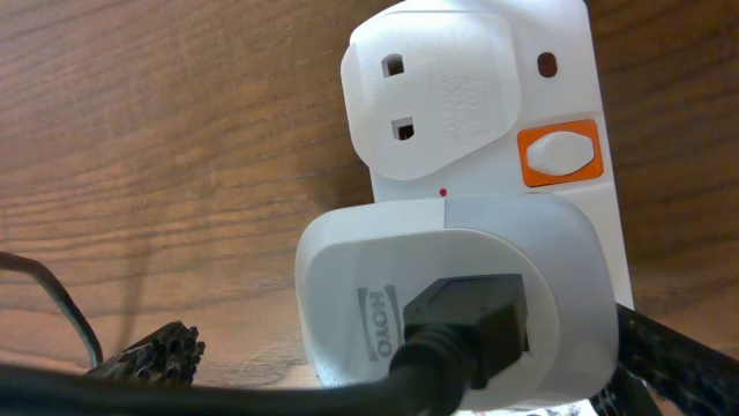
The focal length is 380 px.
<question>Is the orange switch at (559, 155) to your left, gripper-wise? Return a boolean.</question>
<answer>False</answer>
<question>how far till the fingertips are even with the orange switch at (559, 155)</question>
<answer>Around 24 millimeters.</answer>
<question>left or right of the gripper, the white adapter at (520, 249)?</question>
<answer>Right.</answer>
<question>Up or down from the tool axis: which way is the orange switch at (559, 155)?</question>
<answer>Up.</answer>
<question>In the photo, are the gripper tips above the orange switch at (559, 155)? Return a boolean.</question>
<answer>False.</answer>
